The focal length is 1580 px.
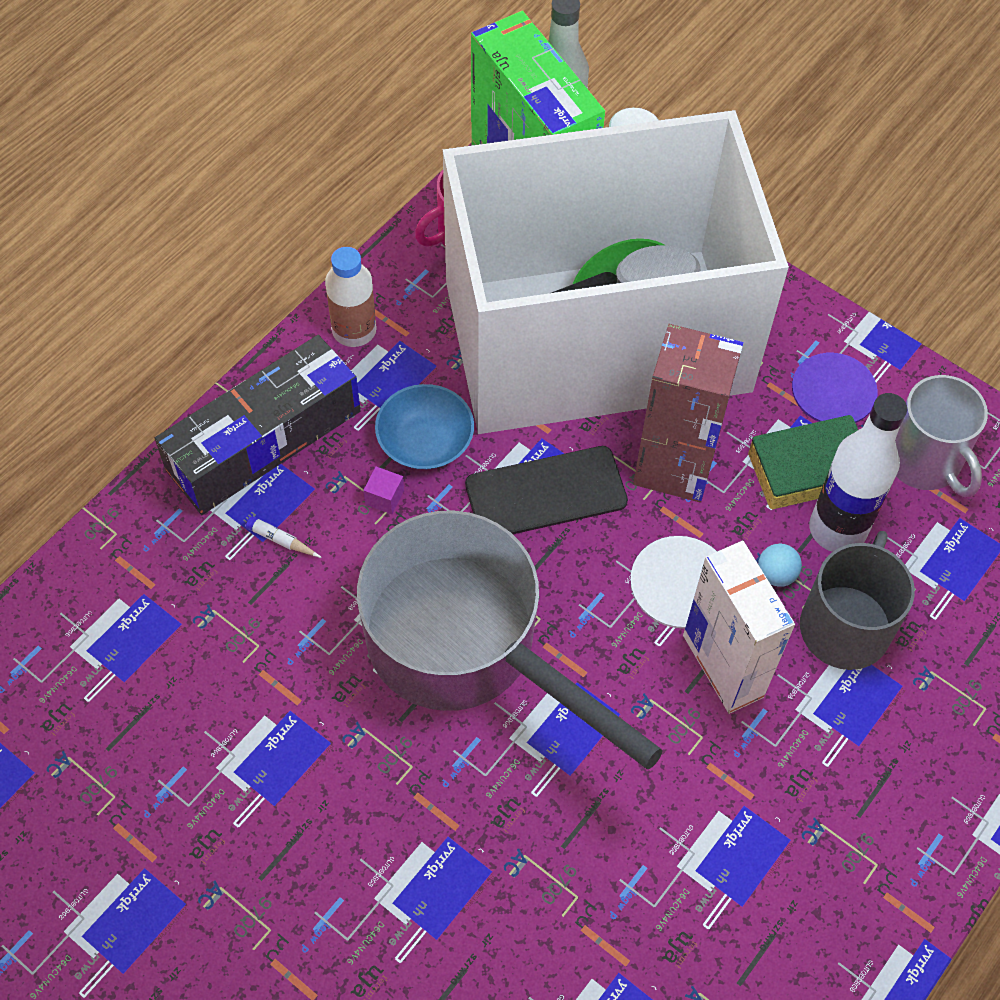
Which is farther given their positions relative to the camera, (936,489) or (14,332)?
(14,332)

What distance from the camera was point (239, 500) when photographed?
1.624 meters

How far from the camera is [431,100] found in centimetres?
280.9

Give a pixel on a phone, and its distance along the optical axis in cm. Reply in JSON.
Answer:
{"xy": [548, 490], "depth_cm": 162.6}

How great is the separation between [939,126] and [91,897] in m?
2.057

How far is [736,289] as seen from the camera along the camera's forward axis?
59.86 inches

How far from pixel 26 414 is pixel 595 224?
45.79 inches

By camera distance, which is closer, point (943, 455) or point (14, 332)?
point (943, 455)

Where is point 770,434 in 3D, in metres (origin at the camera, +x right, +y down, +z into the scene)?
(0.280, -0.068, 1.632)

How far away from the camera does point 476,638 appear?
1549 millimetres

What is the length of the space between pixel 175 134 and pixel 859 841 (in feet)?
6.067

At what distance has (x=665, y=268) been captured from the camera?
1597 millimetres

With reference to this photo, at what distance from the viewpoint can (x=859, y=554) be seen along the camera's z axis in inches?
59.75

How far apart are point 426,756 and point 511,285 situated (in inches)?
21.82

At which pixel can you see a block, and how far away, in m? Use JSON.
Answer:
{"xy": [383, 490], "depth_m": 1.598}

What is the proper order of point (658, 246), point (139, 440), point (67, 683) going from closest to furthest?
point (67, 683), point (658, 246), point (139, 440)

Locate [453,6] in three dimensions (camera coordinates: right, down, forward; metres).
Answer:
(-0.086, -0.913, 2.921)

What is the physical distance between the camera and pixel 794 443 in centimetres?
162.7

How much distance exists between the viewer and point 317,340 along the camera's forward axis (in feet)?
5.371
